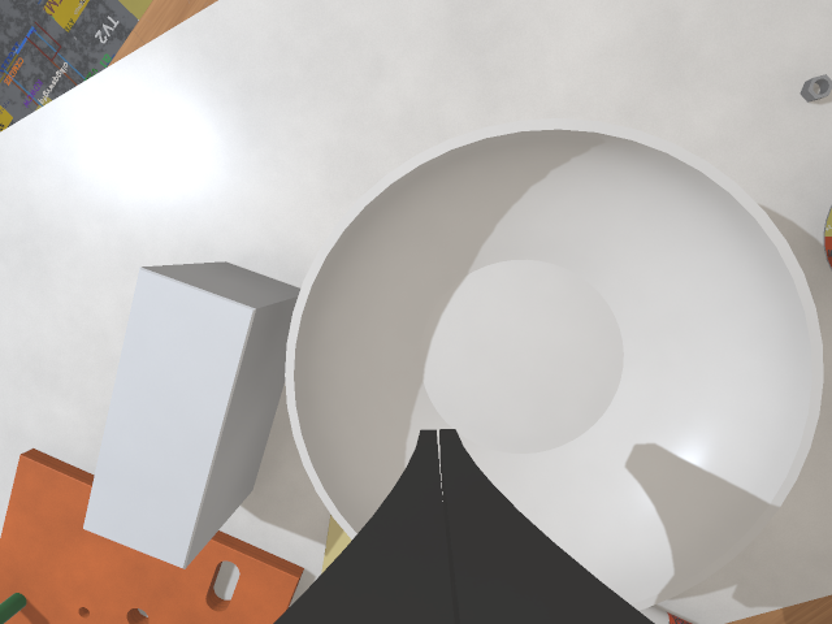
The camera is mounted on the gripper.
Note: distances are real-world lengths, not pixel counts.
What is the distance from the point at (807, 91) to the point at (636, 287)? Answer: 11.7 cm
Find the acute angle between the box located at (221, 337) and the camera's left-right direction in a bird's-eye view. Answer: 71 deg
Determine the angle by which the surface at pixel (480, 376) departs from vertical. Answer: 90 deg
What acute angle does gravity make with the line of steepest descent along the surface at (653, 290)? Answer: 59 deg
